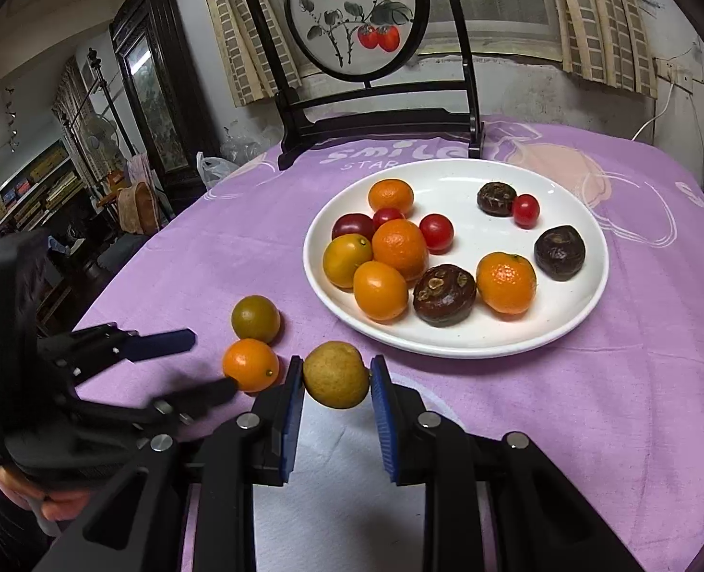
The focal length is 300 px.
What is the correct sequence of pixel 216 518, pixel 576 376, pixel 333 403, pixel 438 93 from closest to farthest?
pixel 216 518 → pixel 333 403 → pixel 576 376 → pixel 438 93

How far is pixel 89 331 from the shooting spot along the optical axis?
14.3 cm

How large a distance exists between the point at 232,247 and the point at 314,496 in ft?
0.942

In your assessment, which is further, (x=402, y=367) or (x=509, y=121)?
(x=509, y=121)

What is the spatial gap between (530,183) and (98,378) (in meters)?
0.512

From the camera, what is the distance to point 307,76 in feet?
3.222

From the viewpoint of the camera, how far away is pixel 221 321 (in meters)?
0.247

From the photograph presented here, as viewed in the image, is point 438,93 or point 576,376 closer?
point 576,376

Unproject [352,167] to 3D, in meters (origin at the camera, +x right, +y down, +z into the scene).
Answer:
(0.002, -0.168, 0.395)

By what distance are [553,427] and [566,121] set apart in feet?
3.428

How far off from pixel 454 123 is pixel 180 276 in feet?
1.453

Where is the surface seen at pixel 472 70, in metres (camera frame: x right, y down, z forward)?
(0.175, -0.305, 0.311)

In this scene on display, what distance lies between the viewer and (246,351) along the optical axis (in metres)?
0.177

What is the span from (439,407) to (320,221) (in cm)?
18.7

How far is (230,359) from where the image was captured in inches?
6.96

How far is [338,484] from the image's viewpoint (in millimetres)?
134

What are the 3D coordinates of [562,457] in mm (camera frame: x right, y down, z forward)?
(115, 92, 109)

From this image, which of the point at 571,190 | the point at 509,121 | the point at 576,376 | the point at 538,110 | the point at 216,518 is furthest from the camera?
the point at 538,110

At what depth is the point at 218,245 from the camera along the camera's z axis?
13.51 inches

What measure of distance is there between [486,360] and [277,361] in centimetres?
13.6

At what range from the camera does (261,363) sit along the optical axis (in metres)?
0.176

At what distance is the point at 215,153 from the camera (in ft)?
4.504

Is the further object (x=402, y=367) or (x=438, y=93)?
(x=438, y=93)
